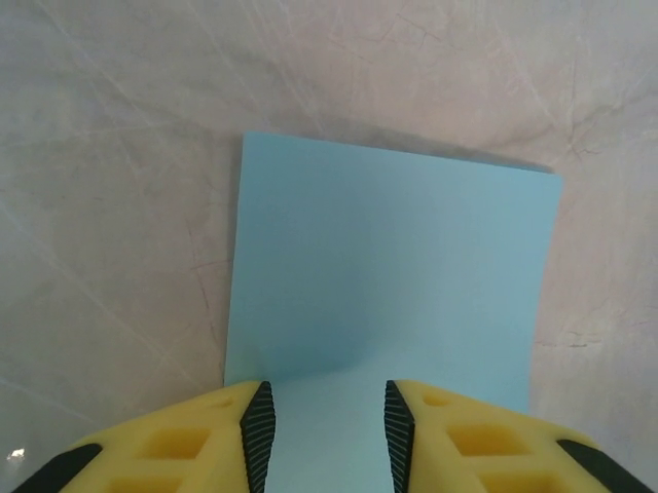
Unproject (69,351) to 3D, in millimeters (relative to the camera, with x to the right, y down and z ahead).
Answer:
(-48, 20, 76)

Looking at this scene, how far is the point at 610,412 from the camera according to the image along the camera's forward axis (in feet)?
0.511

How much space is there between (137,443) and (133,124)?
0.056 metres

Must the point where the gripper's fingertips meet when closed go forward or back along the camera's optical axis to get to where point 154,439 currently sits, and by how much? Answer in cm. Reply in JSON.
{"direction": "back", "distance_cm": 2.5}

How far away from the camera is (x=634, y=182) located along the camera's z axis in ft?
0.461

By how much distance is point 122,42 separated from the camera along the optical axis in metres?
0.072

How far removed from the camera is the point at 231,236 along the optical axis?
0.280 ft

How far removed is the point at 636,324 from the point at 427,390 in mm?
123

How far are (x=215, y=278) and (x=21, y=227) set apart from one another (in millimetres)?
35

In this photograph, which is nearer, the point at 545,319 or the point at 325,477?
the point at 325,477

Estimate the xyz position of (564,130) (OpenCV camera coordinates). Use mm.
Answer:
(74, -36, 122)

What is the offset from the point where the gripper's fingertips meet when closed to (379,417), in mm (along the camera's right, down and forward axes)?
(15, 11, 16)

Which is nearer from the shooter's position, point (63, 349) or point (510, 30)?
point (63, 349)

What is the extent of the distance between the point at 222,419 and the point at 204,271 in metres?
0.030

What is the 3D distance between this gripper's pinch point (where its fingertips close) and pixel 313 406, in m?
0.009

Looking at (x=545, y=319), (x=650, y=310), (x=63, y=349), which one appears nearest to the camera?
(x=63, y=349)

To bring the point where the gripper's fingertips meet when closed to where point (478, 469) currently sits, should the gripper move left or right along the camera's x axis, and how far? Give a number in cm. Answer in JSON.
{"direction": "right", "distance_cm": 2.1}

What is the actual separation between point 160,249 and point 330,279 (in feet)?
0.127

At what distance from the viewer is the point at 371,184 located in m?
0.097

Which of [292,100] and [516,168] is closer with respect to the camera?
[292,100]

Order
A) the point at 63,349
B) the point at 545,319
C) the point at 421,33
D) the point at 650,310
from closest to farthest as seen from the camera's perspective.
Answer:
the point at 63,349 < the point at 421,33 < the point at 545,319 < the point at 650,310

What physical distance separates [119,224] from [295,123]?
0.135ft

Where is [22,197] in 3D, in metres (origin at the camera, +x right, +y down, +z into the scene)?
(-0.052, -0.009, 0.069)

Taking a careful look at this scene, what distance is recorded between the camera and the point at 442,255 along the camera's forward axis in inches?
4.31

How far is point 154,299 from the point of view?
81mm

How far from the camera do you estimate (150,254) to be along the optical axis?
0.079 metres

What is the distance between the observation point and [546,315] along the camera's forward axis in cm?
13.1
